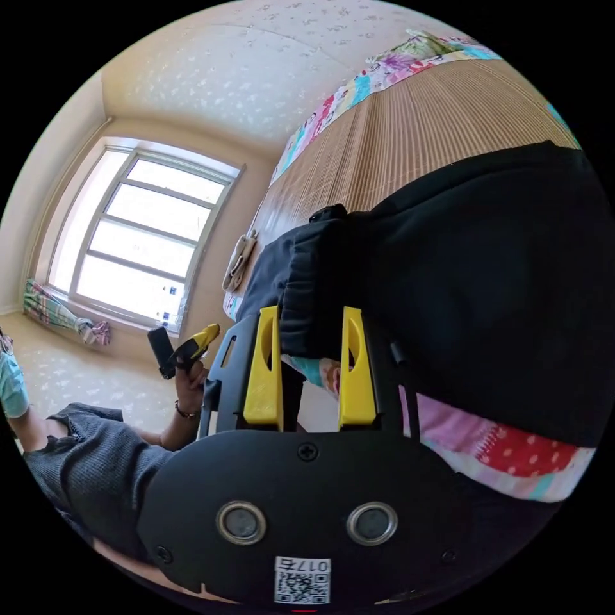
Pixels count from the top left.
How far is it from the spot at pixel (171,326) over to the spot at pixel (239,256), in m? 1.32 metres
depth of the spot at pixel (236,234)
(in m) 1.72 metres
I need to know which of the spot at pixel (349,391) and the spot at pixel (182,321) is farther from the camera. the spot at pixel (182,321)
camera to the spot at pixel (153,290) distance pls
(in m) 1.51 metres
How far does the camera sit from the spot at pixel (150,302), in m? 1.49 metres
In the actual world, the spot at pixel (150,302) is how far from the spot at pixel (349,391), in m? 2.23 metres
